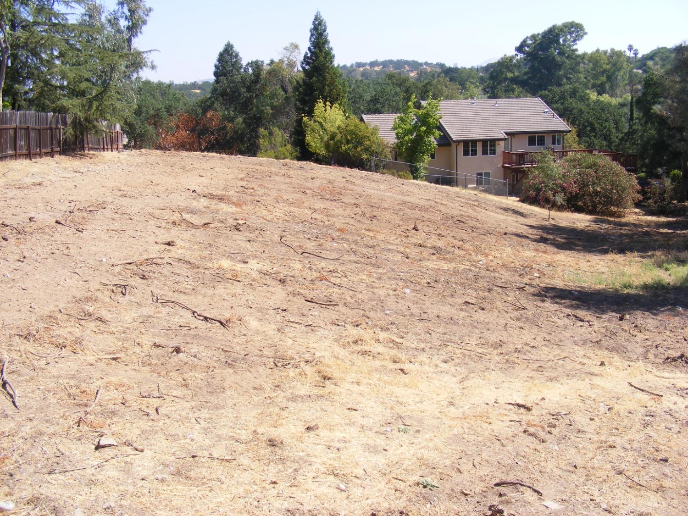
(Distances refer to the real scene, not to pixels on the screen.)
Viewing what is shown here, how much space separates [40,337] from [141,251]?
377 centimetres

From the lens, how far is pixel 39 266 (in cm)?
1006

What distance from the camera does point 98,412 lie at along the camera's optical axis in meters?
6.46

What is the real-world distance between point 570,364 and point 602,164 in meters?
24.1

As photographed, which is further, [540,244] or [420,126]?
[420,126]

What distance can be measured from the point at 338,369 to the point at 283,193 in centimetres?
1035

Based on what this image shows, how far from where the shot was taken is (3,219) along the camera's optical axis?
12.2 m

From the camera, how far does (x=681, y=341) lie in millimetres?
10352

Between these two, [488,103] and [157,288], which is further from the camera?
[488,103]

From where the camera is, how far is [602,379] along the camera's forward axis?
8.71 m

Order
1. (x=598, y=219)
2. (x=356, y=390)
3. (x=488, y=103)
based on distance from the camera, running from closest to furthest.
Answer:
(x=356, y=390) → (x=598, y=219) → (x=488, y=103)

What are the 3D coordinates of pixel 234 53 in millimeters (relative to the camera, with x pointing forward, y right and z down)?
(75875, -12884, -23938)

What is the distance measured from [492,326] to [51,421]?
7019mm

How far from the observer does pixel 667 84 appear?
79.5ft

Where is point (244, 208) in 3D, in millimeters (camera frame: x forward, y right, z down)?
(15609, -2407, -1184)

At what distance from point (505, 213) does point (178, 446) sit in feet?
64.9

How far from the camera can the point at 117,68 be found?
27891 millimetres

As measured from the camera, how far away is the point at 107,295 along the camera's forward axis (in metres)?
9.45

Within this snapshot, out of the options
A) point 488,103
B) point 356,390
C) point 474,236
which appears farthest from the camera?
point 488,103

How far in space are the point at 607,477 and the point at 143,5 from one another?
4334 cm

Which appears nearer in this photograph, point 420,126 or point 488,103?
point 420,126

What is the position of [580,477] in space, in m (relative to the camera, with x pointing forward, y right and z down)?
(6.03, 2.20, 2.04)

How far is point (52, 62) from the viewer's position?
2089 cm
